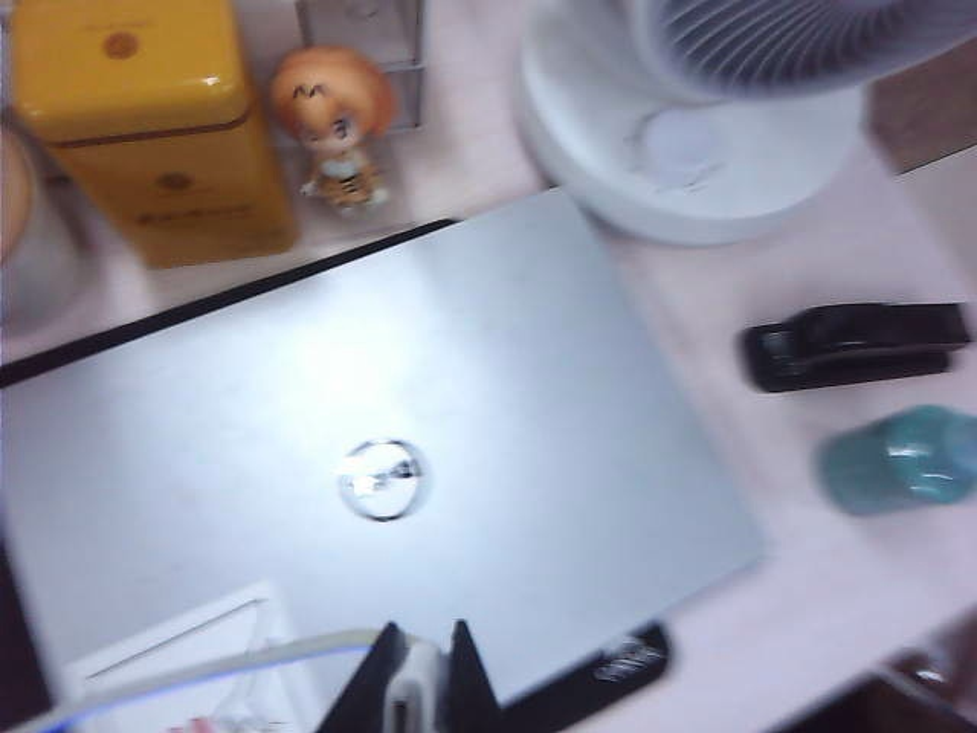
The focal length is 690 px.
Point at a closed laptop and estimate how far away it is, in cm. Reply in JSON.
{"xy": [367, 457], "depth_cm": 34.3}
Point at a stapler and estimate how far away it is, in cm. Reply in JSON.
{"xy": [855, 342], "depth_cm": 37.5}
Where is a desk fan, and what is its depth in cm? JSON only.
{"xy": [718, 90], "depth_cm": 32.3}
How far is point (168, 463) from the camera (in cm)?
33.2
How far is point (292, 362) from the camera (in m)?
0.35
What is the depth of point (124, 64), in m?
0.27
